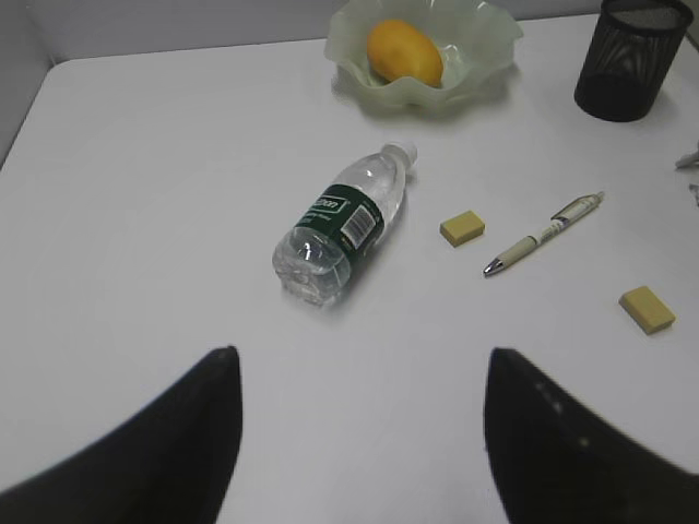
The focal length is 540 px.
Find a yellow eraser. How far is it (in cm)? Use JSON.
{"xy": [641, 305], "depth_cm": 39.8}
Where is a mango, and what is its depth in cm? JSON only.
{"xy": [399, 51], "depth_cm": 57.7}
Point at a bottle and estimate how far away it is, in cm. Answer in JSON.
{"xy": [317, 255], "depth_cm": 38.9}
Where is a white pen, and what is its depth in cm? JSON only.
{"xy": [581, 206], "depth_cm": 47.2}
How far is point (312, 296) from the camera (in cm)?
41.6
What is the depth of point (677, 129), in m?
0.55
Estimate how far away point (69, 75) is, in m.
0.66
